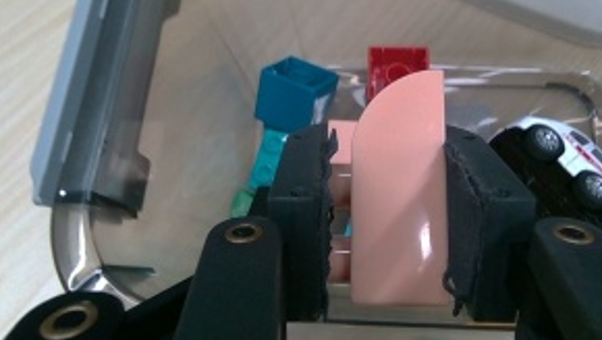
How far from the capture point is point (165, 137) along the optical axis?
6.10 inches

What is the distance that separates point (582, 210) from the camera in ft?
0.596

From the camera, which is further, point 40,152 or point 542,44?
point 542,44

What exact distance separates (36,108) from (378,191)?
258 mm

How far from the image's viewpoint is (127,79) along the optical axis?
0.135 m

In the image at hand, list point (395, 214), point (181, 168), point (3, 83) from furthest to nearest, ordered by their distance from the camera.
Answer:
point (3, 83) > point (181, 168) > point (395, 214)

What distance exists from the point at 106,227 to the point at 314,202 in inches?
2.66

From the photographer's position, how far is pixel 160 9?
15.1 cm

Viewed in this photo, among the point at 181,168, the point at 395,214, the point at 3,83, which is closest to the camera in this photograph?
the point at 395,214

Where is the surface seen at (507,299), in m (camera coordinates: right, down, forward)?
(0.037, 0.023, 0.078)

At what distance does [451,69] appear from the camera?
0.826ft

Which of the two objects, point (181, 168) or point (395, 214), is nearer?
point (395, 214)

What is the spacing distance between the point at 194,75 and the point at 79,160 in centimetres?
6.5

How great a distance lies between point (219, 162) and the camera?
0.652 feet

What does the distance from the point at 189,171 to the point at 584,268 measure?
139mm

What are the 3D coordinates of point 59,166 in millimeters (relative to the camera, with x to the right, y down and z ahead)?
(-73, -1, 143)

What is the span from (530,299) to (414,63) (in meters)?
0.175

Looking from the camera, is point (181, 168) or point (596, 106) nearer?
point (181, 168)

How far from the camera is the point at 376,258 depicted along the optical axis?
0.096 m

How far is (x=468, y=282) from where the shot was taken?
8.2 cm

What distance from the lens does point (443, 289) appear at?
9.3cm

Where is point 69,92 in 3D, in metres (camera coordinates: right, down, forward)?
(-0.073, -0.025, 0.149)

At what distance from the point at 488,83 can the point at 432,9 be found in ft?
0.199
